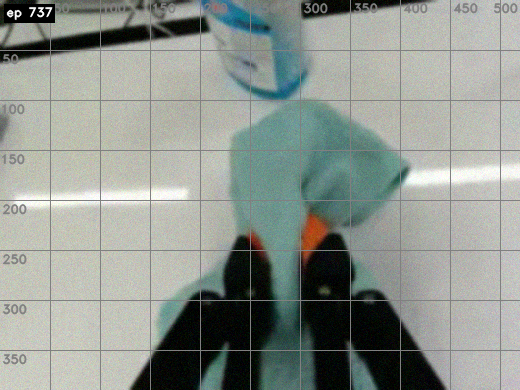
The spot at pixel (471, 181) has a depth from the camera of 25.6 centimetres.
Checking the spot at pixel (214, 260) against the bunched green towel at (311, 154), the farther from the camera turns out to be the spot at pixel (214, 260).
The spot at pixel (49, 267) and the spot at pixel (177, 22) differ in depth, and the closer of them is the spot at pixel (49, 267).
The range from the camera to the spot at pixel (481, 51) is 29.9 centimetres.
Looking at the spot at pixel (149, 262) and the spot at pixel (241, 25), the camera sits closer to the spot at pixel (241, 25).
